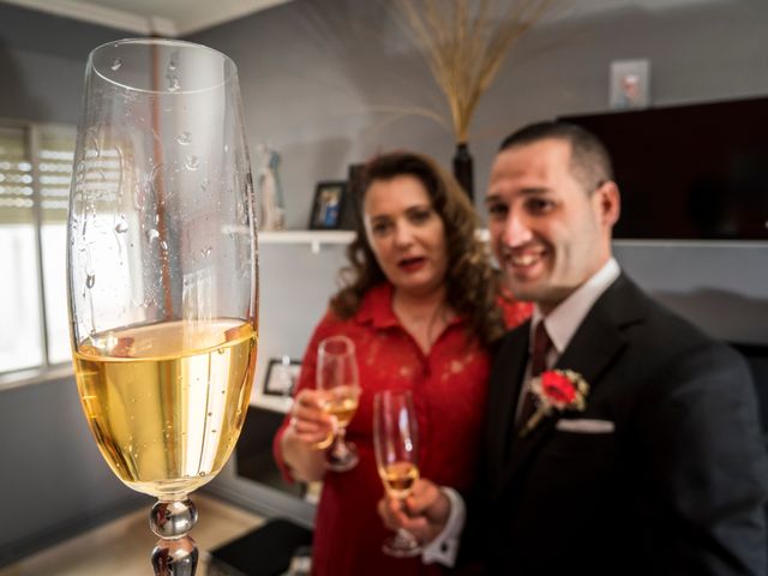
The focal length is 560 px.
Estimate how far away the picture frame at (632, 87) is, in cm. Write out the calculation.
Endpoints: (629, 59), (629, 109)
True span ≈ 20.3 cm
Span in pixels = 109 − 59 = 50 px
Depth = focal length × true span ÷ span in pixels = 560 × 20.3 ÷ 50 = 227.4 cm
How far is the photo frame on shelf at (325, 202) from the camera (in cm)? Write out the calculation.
Endpoints: (331, 180), (324, 230)
True span ≈ 30.0 cm
Span in pixels = √((331 − 324)² + (230 − 180)²) = 50 px
Depth = focal length × true span ÷ span in pixels = 560 × 30.0 ÷ 50 = 336.0 cm
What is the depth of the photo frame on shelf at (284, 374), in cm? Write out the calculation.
Endpoints: (286, 356), (278, 396)
True span ≈ 26.7 cm
Span in pixels = √((286 − 278)² + (396 − 356)²) = 41 px
Depth = focal length × true span ÷ span in pixels = 560 × 26.7 ÷ 41 = 364.7 cm
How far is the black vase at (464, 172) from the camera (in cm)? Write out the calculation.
Endpoints: (467, 142), (470, 200)
True span ≈ 26.8 cm
Span in pixels = √((470 − 467)² + (200 − 142)²) = 58 px
Depth = focal length × true span ÷ span in pixels = 560 × 26.8 ÷ 58 = 258.8 cm
